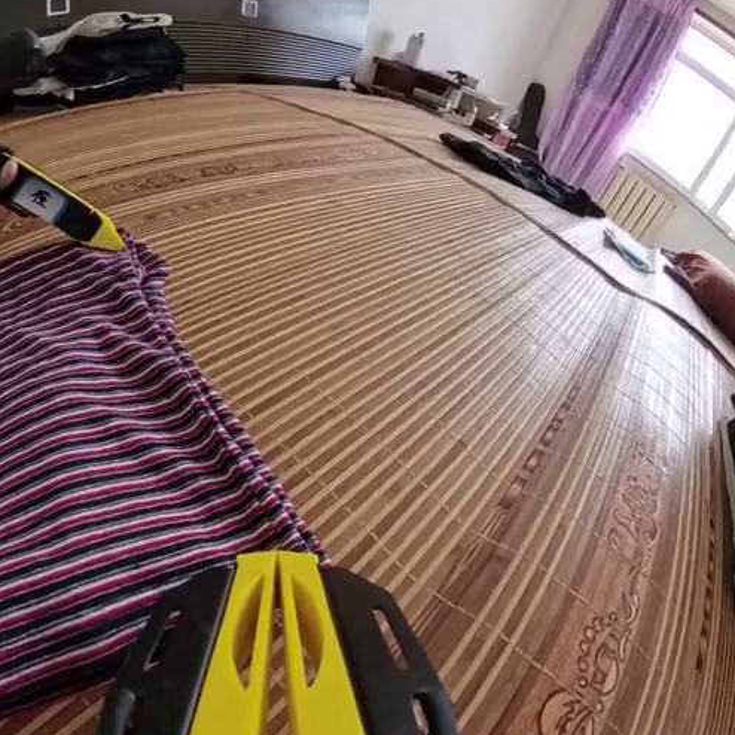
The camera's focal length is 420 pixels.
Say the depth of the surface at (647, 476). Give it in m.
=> 0.515
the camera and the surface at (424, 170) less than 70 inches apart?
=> Yes.
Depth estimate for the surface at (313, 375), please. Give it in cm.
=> 44.6
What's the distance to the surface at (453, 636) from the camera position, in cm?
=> 27.7
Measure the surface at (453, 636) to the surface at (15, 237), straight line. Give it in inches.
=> 30.2
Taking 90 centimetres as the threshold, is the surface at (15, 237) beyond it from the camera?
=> No.
